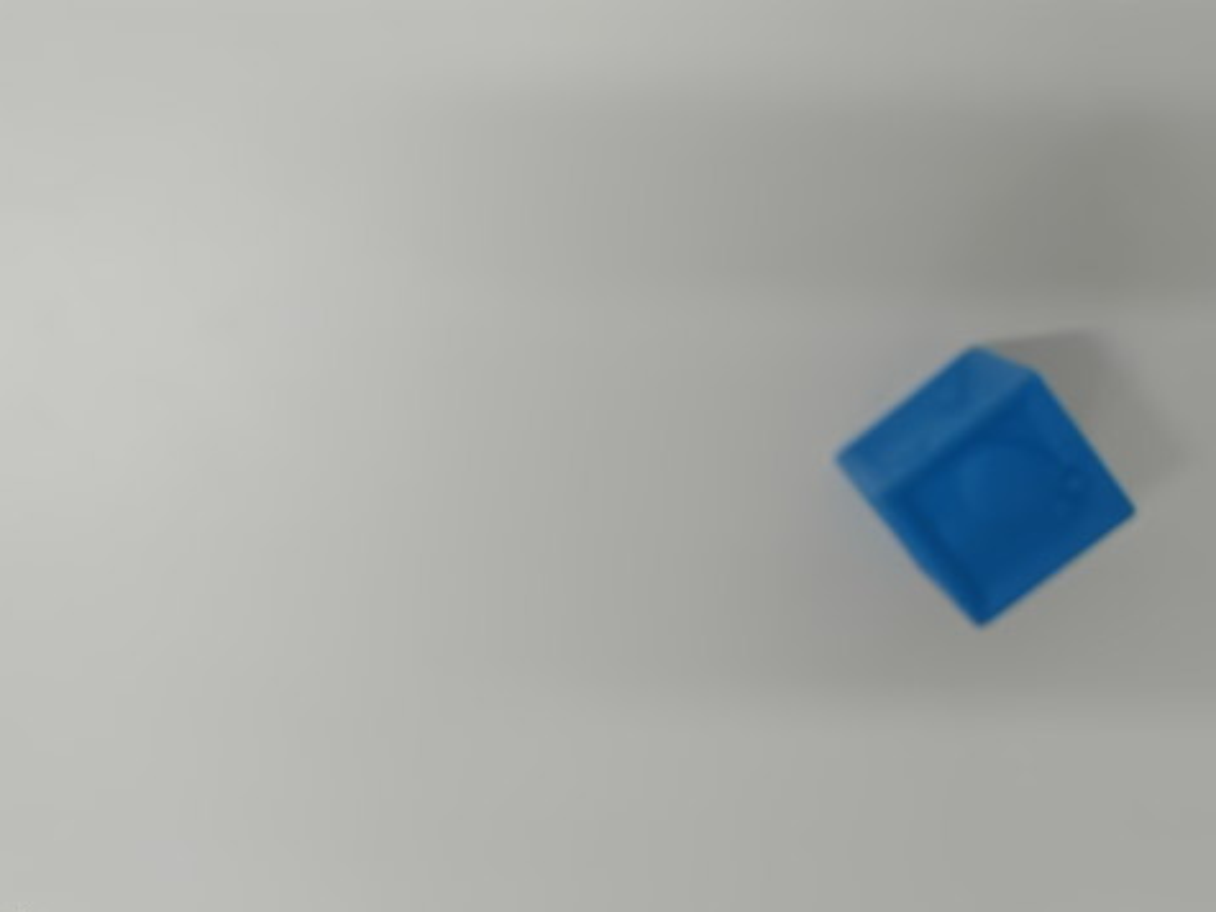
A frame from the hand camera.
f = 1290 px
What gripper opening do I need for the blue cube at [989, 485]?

about 55 millimeters

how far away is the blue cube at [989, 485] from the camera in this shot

about 366 millimeters

